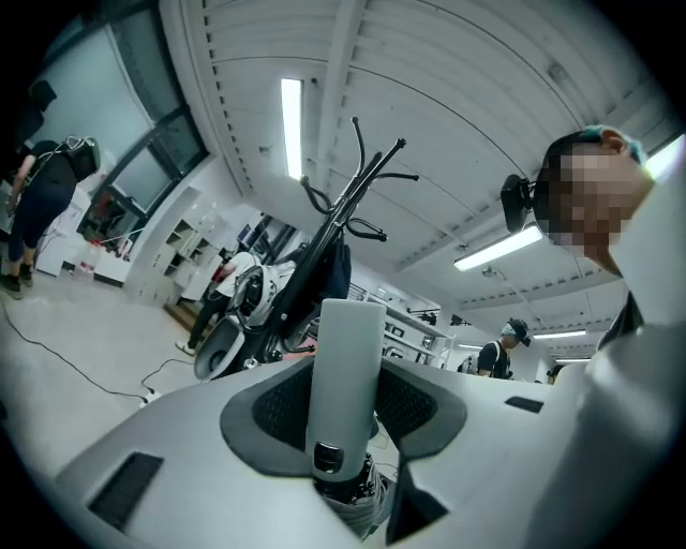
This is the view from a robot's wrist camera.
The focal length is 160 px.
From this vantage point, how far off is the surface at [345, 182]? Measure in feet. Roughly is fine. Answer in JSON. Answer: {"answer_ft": 7}
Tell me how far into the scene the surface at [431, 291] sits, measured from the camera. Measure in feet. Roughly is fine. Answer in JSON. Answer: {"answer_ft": 11}
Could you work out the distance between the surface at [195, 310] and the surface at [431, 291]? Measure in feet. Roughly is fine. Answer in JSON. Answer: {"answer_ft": 16}
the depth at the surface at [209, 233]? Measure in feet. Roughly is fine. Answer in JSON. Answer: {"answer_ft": 8}
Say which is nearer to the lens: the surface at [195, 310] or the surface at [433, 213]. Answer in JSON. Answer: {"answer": "surface at [433, 213]"}
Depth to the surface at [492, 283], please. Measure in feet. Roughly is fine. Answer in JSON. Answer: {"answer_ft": 8}
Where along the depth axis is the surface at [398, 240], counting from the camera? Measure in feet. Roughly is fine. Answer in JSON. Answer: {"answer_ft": 9}
